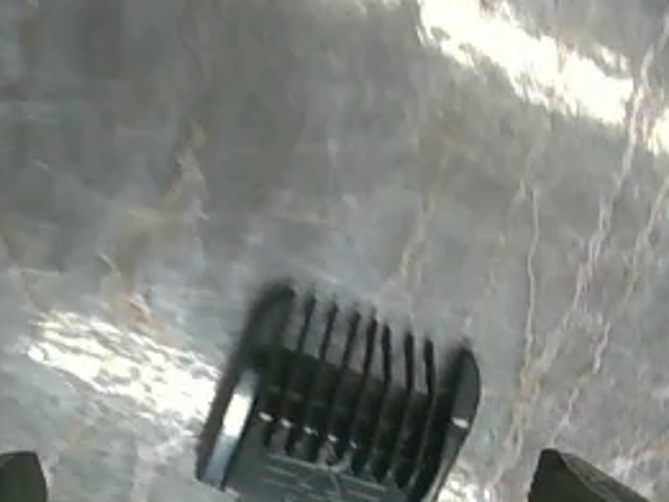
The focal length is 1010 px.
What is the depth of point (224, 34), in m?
0.18
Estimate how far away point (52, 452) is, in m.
0.21
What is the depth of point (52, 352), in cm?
19.9
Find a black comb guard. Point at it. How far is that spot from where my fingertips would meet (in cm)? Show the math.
Where the fingertips would meet: pixel (287, 475), depth: about 14.9 cm
Black comb guard: pixel (337, 429), depth: about 19.8 cm
Ahead = object depth - fingertip depth = 19.8 - 14.9 = 4.9 cm
Right of the fingertips: about 0.9 cm
Down from the fingertips: about -0.2 cm
Straight-line distance = sqrt(ahead^2 + right^2 + down^2) = sqrt(4.9^2 + 0.9^2 + (-0.2)^2) = 5.0 cm
